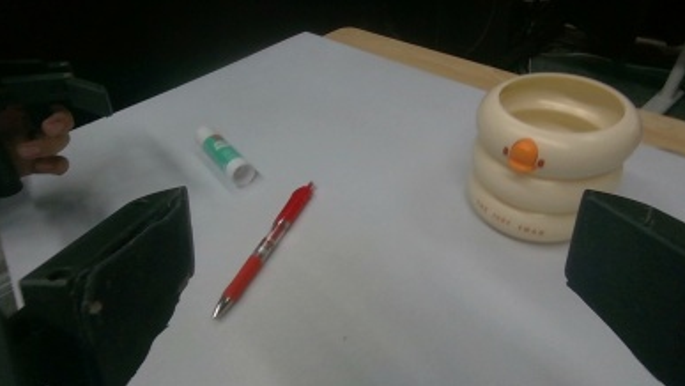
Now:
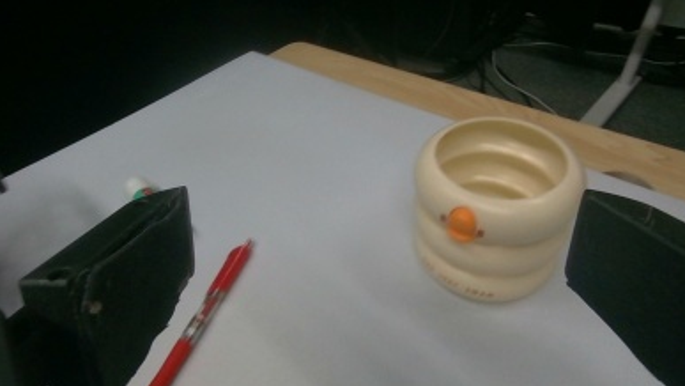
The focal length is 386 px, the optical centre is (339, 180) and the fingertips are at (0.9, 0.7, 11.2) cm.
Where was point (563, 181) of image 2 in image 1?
[621, 121]
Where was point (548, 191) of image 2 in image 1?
[606, 129]
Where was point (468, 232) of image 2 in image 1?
[529, 163]
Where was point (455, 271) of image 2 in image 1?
[508, 210]
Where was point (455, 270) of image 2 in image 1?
[508, 208]
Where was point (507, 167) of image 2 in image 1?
[562, 121]
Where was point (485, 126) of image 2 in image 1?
[545, 82]
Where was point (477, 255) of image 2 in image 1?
[533, 189]
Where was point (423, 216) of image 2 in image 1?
[482, 157]
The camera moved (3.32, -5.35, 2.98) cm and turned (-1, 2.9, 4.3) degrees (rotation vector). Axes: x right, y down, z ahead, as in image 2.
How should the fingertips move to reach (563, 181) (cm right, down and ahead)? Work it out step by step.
Same point in image 1: (621, 121)
Lens distortion: small
Corrected for the turn = (621, 121) rotated by (1, -2.9, -4.3) degrees = (588, 97)
Disparity in y = 97 − 181 = -84 px
Pixels from centre = 97 − 180 = -83 px
Depth = (focal length × move down − pixels from centre × move ahead) / disparity = (386 × (-5.35) − (-83) × 2.98) / (-84) = (-2065.1 − (-247.34)) / (-84) = -1817.76 / (-84) = 21.6 cm
Right of the camera = (x − centre x) × depth / focal length = (563 − 339) × 21.6 / 386 = 12.5 cm
Down from the camera = (y − centre y) × depth / focal length = (181 − 180) × 21.6 / 386 = 0.1 cm
From the fingertips = (right, down, depth) − fingertips = (12.5, 0.1, 21.6) − (0.9, 0.7, 11.2) = (11.6, -0.6, 10.4) cm
Is that point where the fingertips would close? no
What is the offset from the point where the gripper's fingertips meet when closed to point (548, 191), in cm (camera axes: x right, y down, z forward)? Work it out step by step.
Same point in image 1: (606, 129)
Lens distortion: small
Corrected for the turn = (606, 129) rotated by (1, -2.9, -4.3) degrees = (574, 105)
Disparity in y = 105 − 191 = -86 px
Pixels from centre = 105 − 180 = -75 px
Depth = (focal length × move down − pixels from centre × move ahead) / disparity = (386 × (-5.35) − (-75) × 2.98) / (-86) = (-2065.1 − (-223.5)) / (-86) = -1841.6 / (-86) = 21.4 cm
Right of the camera = (x − centre x) × depth / focal length = (548 − 339) × 21.4 / 386 = 11.6 cm
Down from the camera = (y − centre y) × depth / focal length = (191 − 180) × 21.4 / 386 = 0.6 cm
From the fingertips = (right, down, depth) − fingertips = (11.6, 0.6, 21.4) − (0.9, 0.7, 11.2) = (10.7, -0.1, 10.2) cm
Is that point where the fingertips would close? no
